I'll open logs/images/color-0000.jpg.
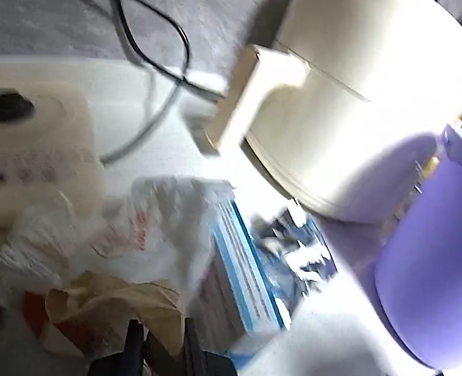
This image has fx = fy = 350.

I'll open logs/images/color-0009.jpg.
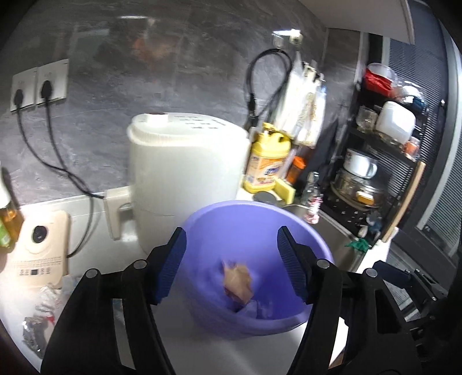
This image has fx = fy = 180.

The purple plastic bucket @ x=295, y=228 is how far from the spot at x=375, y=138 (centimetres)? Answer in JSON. {"estimate_cm": 51.4}
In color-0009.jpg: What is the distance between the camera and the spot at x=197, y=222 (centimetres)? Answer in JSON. {"estimate_cm": 21.9}
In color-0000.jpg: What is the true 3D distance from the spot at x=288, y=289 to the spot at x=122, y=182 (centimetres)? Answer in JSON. {"estimate_cm": 16.5}
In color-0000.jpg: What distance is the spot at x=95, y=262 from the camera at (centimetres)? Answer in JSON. {"estimate_cm": 16.6}
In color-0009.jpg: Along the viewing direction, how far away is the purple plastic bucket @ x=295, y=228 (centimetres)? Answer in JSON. {"estimate_cm": 25.7}
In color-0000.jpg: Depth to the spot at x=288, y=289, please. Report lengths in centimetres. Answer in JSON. {"estimate_cm": 23.1}
